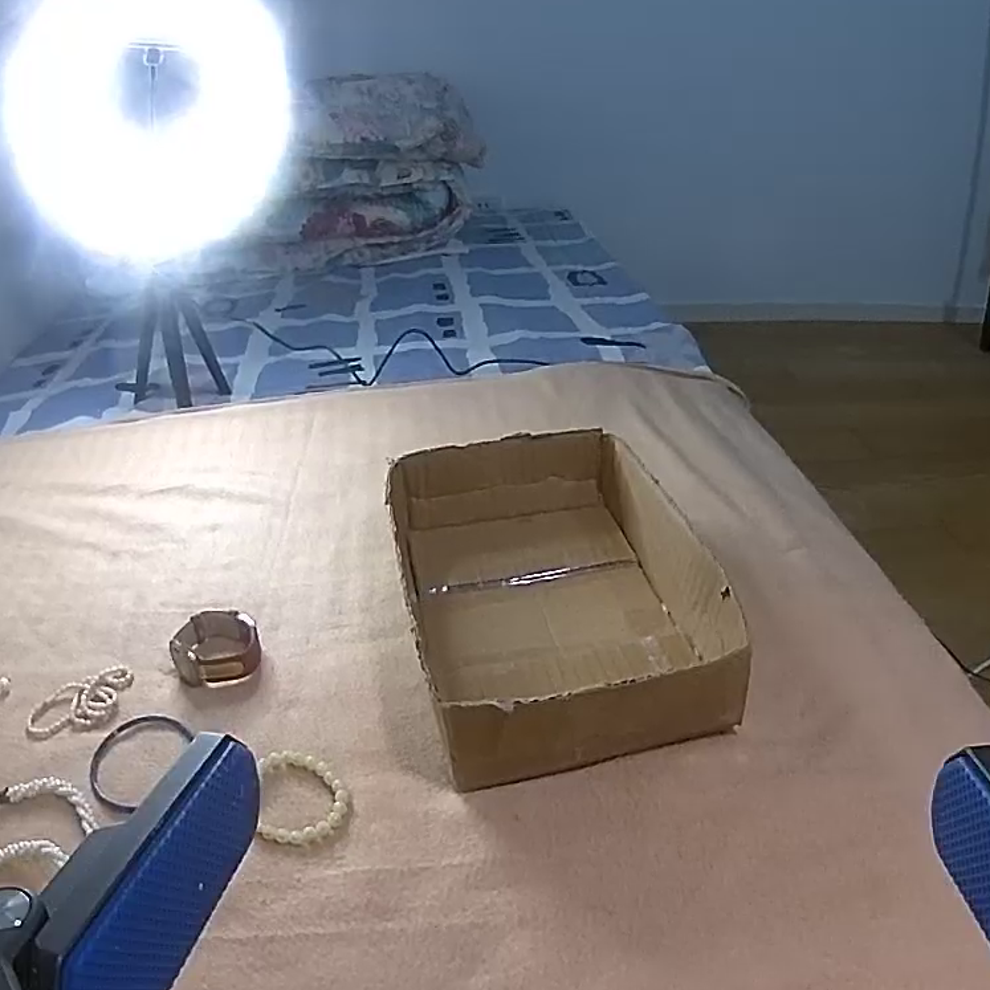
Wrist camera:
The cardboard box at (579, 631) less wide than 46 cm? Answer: yes
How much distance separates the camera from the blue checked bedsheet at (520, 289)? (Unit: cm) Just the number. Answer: 123.3
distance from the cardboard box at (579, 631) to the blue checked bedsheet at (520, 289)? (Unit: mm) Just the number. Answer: 838
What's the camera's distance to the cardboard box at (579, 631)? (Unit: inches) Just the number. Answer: 20.1
